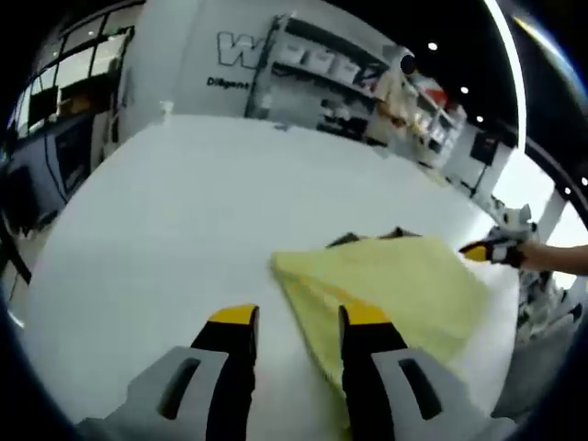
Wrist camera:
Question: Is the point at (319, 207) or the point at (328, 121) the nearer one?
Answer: The point at (319, 207)

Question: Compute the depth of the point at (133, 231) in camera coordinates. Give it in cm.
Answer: About 17 centimeters

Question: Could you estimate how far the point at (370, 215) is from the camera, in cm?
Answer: About 37 centimeters

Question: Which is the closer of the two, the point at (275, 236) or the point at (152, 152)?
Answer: The point at (275, 236)

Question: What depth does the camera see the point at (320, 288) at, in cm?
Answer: About 19 centimeters

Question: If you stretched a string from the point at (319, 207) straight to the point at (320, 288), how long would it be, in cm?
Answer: About 17 centimeters

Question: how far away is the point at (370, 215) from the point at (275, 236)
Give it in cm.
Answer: About 21 centimeters

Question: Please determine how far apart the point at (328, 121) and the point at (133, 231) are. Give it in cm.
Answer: About 236 centimeters

